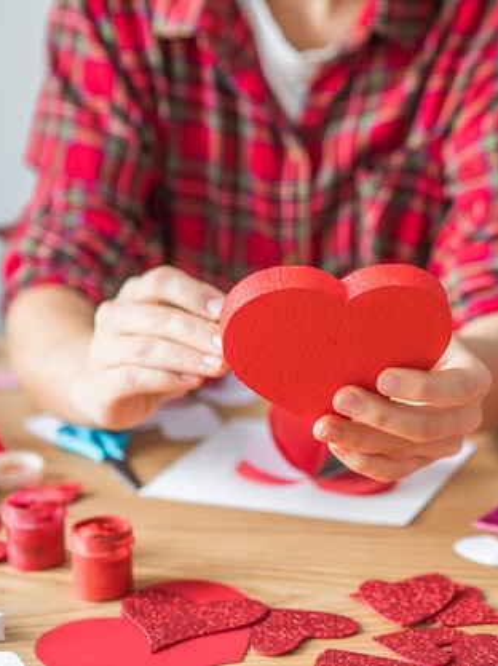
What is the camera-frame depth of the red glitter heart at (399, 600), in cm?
76.4
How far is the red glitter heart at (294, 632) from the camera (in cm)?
72.0
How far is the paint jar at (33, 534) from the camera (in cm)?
79.3
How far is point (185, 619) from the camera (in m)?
0.729
